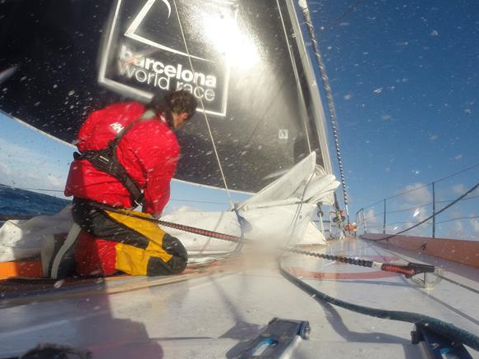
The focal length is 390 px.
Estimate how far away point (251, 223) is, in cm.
303.5
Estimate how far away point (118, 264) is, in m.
2.27
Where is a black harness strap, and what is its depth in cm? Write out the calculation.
Location: (113, 163)
Edges: (119, 131), (135, 202)
Size in the image = √((135 − 119)² + (202 − 131)²) = 73 px
Physical size ≈ 40.9 cm
Depth = focal length × physical size ÷ size in the image = 390 × 40.9 ÷ 73 = 218.5 cm
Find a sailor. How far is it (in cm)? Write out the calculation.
Location: (123, 184)
Edges: (112, 273), (141, 103)
Size in the image = √((141 − 112)² + (273 − 103)²) = 172 px
Physical size ≈ 98.6 cm
Depth = focal length × physical size ÷ size in the image = 390 × 98.6 ÷ 172 = 223.6 cm
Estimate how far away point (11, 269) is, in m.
2.24
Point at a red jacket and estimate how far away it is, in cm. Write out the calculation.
Location: (131, 153)
Edges: (66, 182), (176, 138)
Size in the image = √((176 − 66)² + (182 − 138)²) = 118 px
Physical size ≈ 68.5 cm
Depth = focal length × physical size ÷ size in the image = 390 × 68.5 ÷ 118 = 226.4 cm
